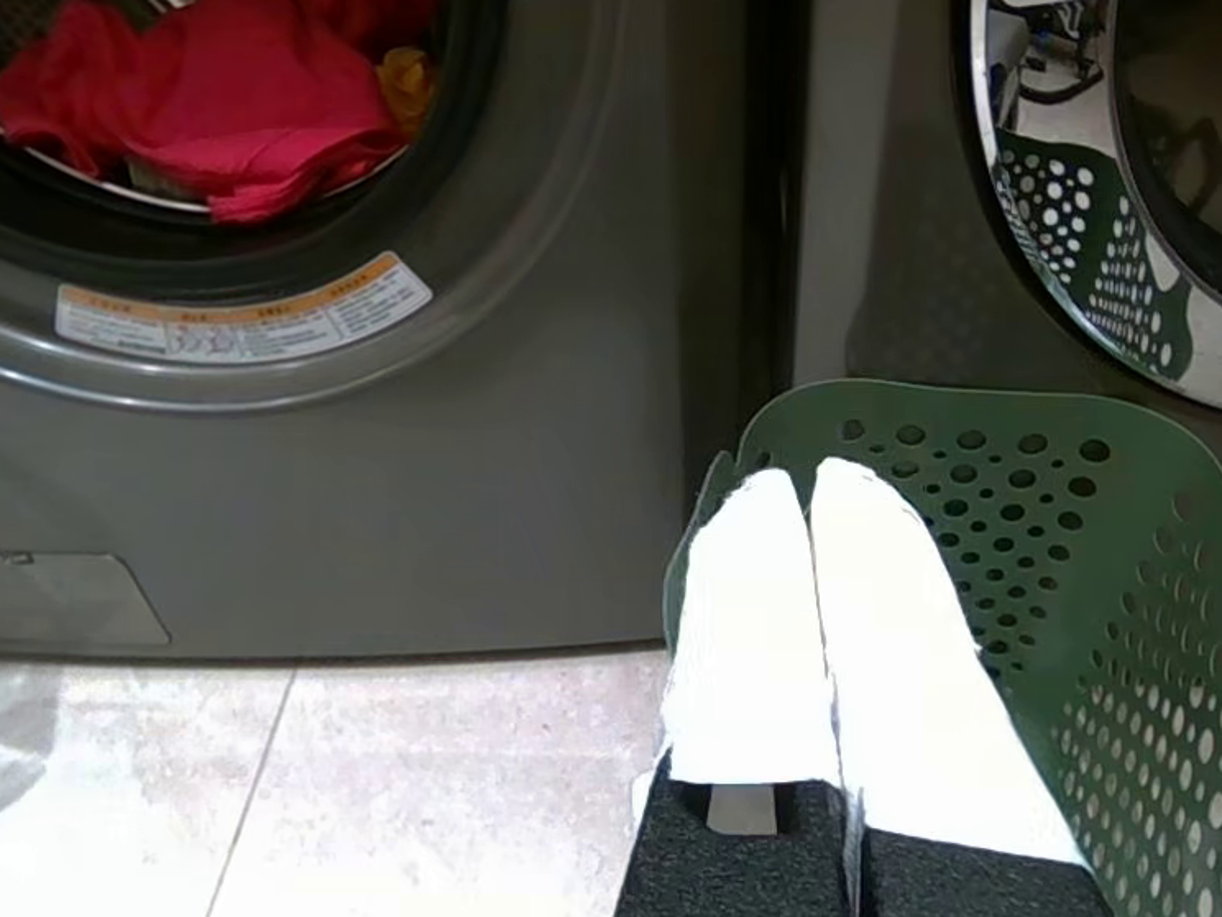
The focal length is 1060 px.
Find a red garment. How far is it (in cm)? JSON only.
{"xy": [235, 97], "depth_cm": 68.4}
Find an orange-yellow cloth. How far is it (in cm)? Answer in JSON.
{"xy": [404, 73], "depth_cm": 73.7}
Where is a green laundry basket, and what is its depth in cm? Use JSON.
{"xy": [1068, 492], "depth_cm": 70.6}
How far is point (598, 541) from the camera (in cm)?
79.9
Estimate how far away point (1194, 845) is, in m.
0.559
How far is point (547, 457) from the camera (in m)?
0.733
